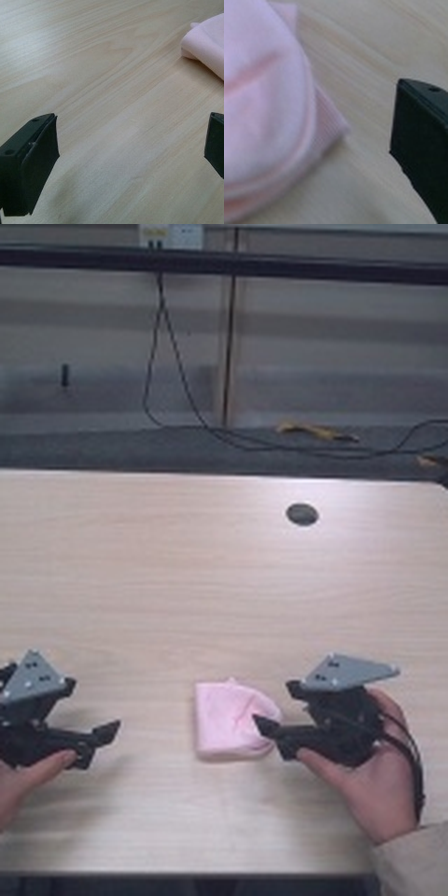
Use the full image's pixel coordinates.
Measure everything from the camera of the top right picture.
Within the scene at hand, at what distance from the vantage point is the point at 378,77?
0.161m

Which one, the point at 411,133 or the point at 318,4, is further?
the point at 318,4

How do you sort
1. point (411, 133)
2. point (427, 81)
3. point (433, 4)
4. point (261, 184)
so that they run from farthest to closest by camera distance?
point (433, 4), point (427, 81), point (261, 184), point (411, 133)

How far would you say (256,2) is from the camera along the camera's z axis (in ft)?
0.469

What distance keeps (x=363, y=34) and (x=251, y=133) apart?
0.247 ft

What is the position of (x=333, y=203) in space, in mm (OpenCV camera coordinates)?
(-2, 32, 131)

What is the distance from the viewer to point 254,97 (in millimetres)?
135

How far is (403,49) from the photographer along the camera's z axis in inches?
6.72

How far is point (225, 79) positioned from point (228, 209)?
4.7 centimetres

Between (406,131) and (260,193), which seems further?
(260,193)

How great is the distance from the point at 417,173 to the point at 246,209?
6.1 cm

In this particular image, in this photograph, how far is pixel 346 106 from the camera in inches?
5.99

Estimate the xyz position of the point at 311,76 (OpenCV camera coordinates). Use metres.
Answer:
(-0.010, -0.015, 0.147)

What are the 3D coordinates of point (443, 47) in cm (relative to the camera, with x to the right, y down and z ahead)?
(4.7, -2.9, 17.4)

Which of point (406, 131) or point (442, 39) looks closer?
point (406, 131)

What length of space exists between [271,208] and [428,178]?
5.9 cm

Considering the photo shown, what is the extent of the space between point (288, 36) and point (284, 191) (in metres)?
0.061

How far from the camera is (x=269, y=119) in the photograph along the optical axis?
132 mm

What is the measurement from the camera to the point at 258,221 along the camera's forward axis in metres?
0.124

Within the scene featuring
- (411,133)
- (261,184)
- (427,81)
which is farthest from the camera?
(427,81)

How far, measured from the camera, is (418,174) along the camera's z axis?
97 millimetres

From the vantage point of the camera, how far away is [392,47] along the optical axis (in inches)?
6.72
